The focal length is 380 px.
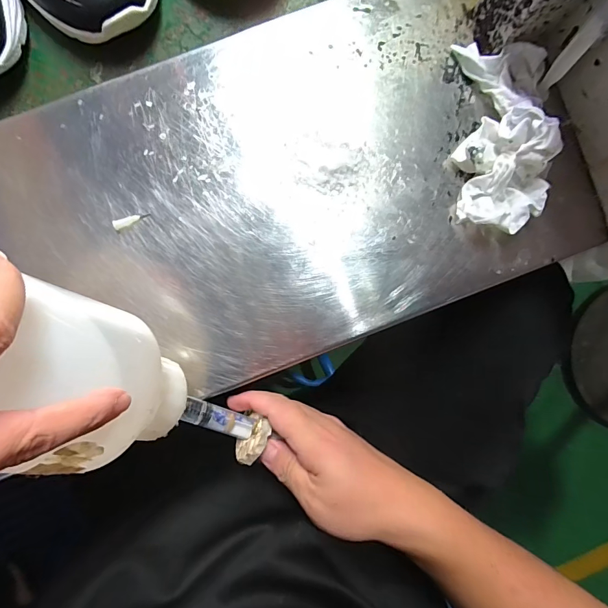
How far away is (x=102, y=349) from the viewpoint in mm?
180

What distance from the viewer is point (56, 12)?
268 mm

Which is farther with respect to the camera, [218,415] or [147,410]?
[218,415]

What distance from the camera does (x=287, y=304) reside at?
0.276 metres

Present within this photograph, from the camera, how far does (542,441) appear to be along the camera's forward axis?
3.200 ft

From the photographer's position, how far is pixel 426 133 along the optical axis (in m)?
0.273

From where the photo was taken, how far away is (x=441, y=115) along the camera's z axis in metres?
0.273

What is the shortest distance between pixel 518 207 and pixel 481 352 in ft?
0.504

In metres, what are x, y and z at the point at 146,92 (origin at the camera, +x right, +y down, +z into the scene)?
(-0.111, -0.150, 0.267)

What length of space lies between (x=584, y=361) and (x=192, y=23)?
109.7 cm

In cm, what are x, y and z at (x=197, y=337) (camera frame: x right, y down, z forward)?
(-7.7, 2.4, 27.4)

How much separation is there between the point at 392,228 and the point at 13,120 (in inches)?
10.91

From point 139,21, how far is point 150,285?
19.7cm

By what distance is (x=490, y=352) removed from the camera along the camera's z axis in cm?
35.6

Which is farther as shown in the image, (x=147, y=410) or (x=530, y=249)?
(x=530, y=249)

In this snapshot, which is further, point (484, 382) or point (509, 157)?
point (484, 382)

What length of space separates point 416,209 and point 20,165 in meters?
0.283

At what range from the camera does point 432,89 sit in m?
0.272

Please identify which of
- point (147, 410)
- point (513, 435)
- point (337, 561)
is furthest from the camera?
point (513, 435)

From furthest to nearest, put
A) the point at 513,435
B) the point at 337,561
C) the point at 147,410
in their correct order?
the point at 513,435, the point at 337,561, the point at 147,410

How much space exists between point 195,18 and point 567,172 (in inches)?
12.13

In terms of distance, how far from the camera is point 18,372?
14.9 centimetres

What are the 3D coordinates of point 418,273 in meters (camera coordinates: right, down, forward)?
(0.083, -0.022, 0.275)
